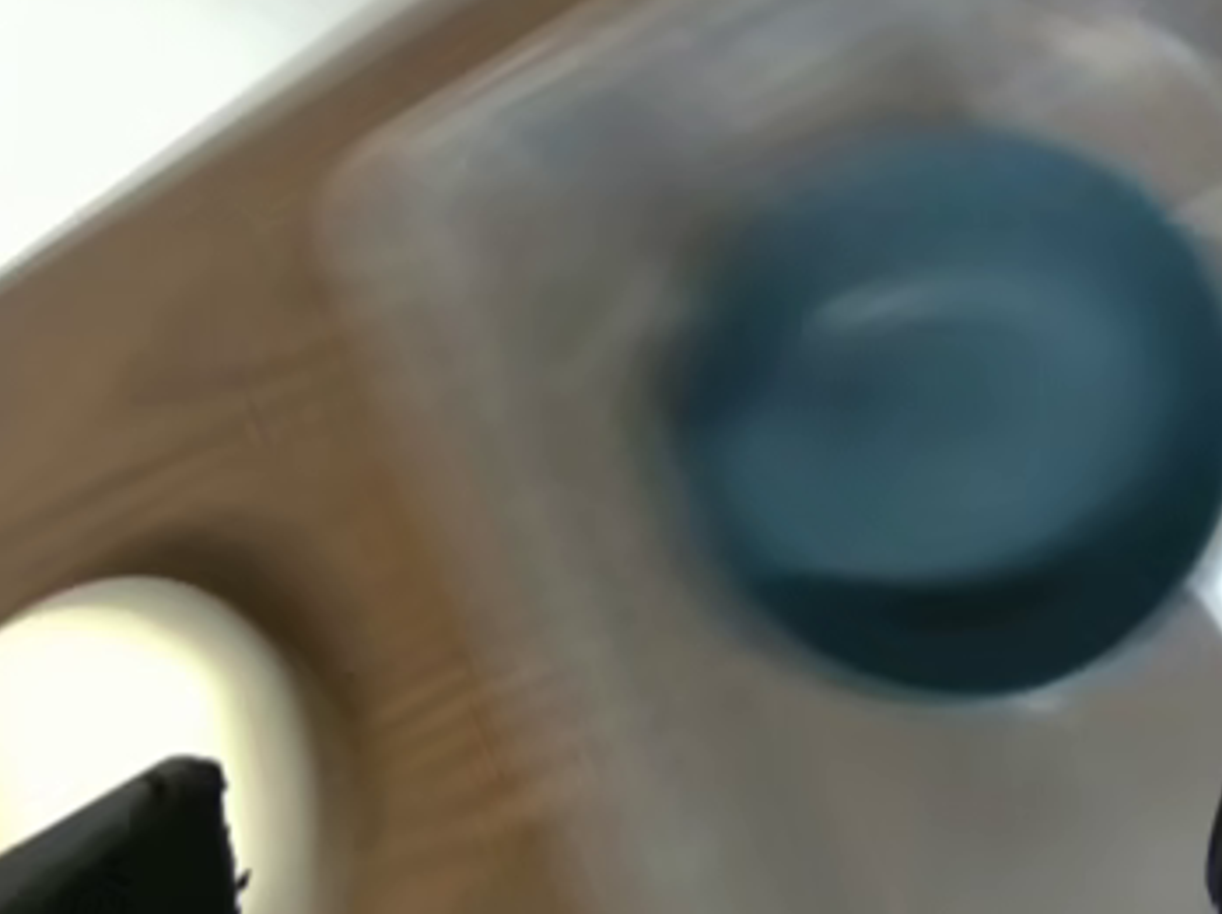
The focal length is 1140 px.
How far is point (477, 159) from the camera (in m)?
0.464
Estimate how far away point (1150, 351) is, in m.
0.326
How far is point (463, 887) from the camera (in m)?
0.381
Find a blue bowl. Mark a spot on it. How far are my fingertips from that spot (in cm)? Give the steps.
Where the fingertips would meet: at (685, 809), depth ≈ 9.5 cm
Blue bowl: at (950, 386), depth ≈ 35.1 cm
Forward = object depth - fingertip depth = 35.1 - 9.5 = 25.6 cm
Right of the fingertips ≈ 7.9 cm
Down from the fingertips ≈ -4.0 cm
Straight-line distance = √(forward² + right² + down²) = √(25.6² + 7.9² + (-4.0)²) = 27.1 cm
